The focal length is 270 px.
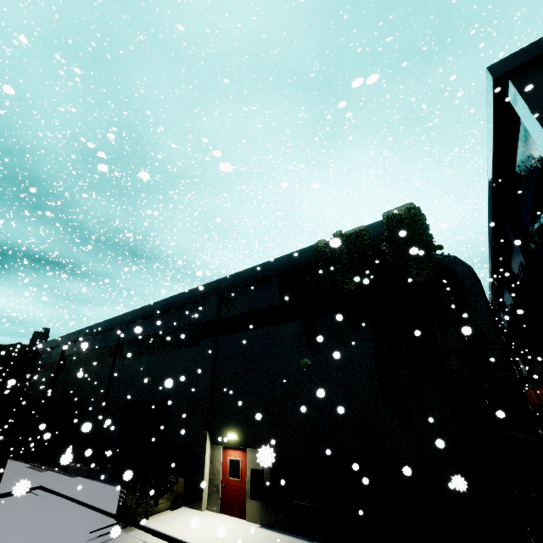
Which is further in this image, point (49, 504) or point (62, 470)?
point (62, 470)

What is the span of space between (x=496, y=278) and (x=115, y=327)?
36083 mm

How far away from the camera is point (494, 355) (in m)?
8.73

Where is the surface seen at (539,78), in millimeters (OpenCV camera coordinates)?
(9482, -6837, 9617)

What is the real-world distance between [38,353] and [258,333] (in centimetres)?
3291

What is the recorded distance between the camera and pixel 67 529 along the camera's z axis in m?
10.9

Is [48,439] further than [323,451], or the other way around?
[48,439]

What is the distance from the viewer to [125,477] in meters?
5.26

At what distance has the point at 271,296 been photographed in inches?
539

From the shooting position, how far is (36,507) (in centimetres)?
1334

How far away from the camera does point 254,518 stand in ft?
34.2

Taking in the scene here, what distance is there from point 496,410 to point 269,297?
9.36m

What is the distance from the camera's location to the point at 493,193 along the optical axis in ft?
52.3

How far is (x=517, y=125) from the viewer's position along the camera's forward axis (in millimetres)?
11992

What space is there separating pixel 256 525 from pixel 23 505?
41.7ft

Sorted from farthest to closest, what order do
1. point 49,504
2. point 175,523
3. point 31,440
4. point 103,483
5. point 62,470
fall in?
point 31,440
point 62,470
point 103,483
point 49,504
point 175,523

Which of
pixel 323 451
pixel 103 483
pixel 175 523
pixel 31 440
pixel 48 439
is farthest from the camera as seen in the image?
pixel 31 440

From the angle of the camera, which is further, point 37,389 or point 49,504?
point 37,389

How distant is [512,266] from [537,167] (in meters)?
14.0

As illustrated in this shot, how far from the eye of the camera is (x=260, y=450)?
1947 millimetres

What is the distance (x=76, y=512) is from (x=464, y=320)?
61.0ft

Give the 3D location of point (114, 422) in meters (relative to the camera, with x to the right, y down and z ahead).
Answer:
(-10.47, 10.02, 18.06)

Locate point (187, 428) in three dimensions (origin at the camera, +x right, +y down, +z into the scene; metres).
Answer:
(-4.31, 8.12, 14.00)
